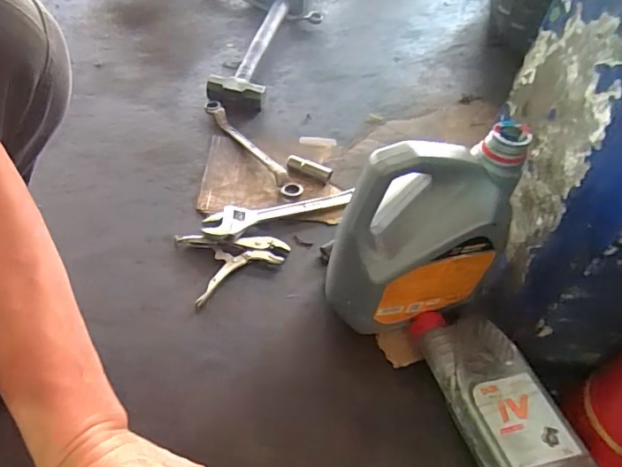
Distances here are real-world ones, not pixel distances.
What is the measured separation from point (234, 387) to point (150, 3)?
42.15 inches

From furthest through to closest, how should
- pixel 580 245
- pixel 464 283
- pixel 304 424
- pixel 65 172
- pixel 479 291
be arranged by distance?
pixel 65 172 → pixel 479 291 → pixel 464 283 → pixel 304 424 → pixel 580 245

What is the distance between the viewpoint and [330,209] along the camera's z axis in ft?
2.746

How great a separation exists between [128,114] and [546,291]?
2.632 ft

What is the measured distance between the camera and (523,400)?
612mm

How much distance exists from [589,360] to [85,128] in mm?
914

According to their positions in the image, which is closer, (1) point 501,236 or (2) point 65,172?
(1) point 501,236

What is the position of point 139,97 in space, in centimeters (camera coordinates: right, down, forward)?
(-36.1, -28.6, 101.3)

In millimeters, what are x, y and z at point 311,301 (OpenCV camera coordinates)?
(-2, 99, 726)

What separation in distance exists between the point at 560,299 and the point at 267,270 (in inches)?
14.81

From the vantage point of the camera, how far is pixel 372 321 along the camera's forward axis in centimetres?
67.6

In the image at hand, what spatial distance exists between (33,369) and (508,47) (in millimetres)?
1159

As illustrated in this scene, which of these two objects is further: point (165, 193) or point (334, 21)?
point (334, 21)

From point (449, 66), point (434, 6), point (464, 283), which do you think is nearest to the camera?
point (464, 283)

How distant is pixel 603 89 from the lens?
1.767 ft

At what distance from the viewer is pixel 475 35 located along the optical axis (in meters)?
1.256

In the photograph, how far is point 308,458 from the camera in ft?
1.909

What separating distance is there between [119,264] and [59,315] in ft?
1.488

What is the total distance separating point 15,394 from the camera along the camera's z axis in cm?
27.3

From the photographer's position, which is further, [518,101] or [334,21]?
[334,21]

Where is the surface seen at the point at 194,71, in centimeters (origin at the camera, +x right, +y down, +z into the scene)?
(-26.1, -35.7, 108.9)

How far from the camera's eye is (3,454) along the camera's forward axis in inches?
21.54

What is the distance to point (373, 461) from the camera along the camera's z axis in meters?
0.593
